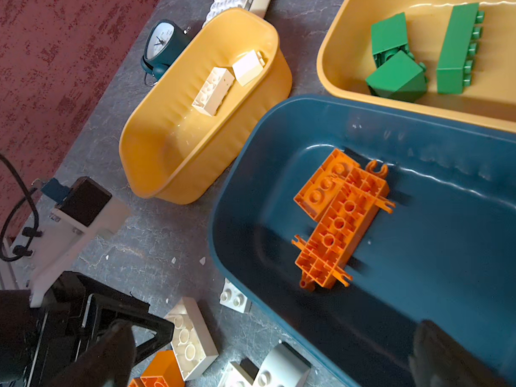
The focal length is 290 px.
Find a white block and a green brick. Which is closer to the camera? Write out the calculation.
White block: at (193, 344), depth ≈ 27.6 cm
Green brick: at (456, 62), depth ≈ 22.8 cm
Comparison: 22.8 < 27.6
Closer: green brick
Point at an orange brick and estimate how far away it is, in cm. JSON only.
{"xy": [162, 378], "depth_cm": 27.0}
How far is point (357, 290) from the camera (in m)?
0.236
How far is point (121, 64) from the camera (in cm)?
72.3
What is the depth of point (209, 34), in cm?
40.1
